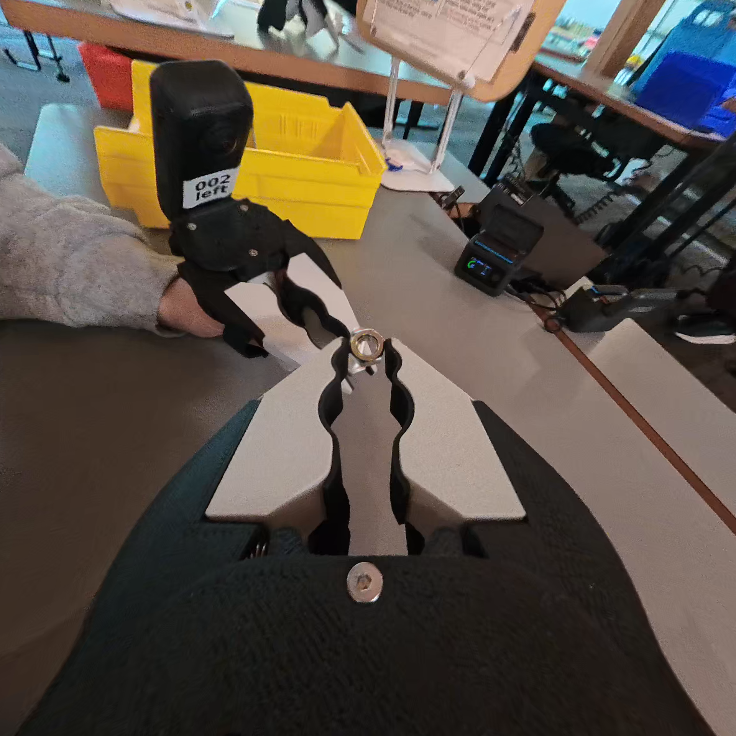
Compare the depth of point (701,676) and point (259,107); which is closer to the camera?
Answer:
point (701,676)
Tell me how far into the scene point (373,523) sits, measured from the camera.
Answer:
about 23.4 cm
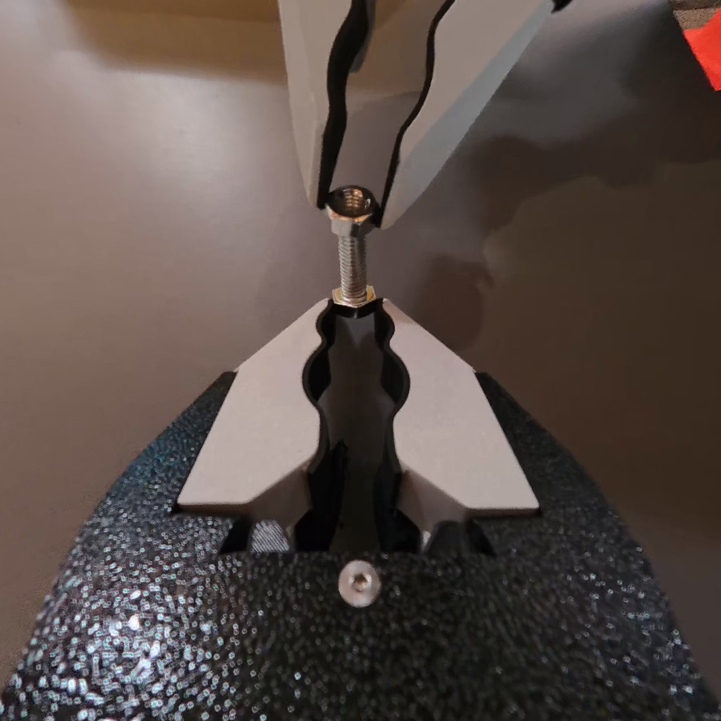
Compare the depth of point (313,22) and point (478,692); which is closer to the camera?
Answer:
point (478,692)
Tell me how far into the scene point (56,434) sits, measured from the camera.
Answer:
about 14.0 cm
